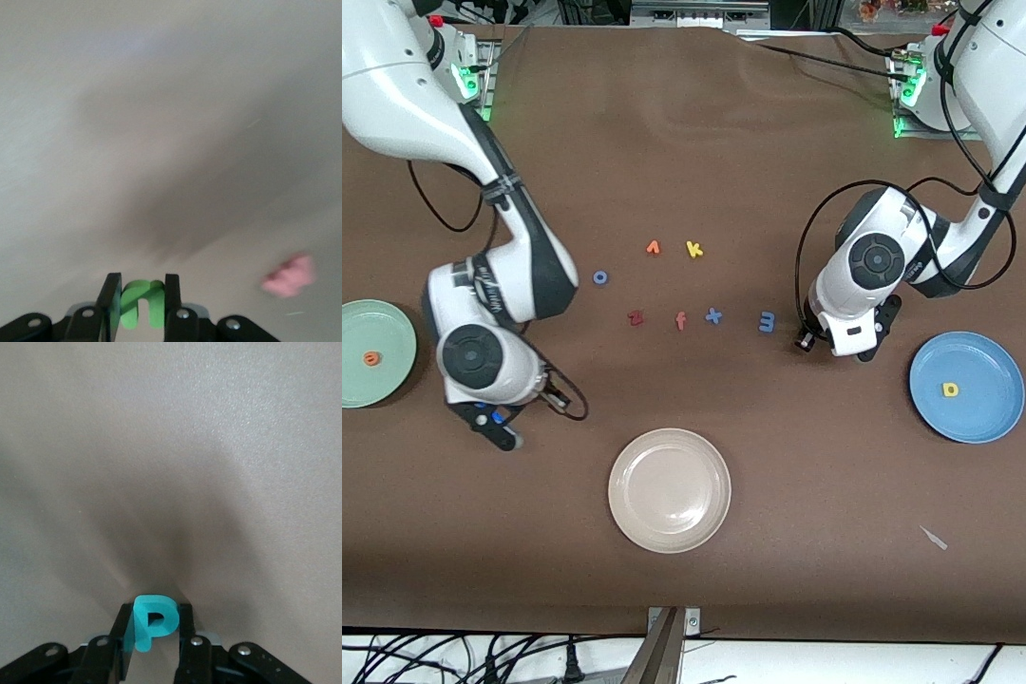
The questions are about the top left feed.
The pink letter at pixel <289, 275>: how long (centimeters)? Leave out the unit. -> 4.1
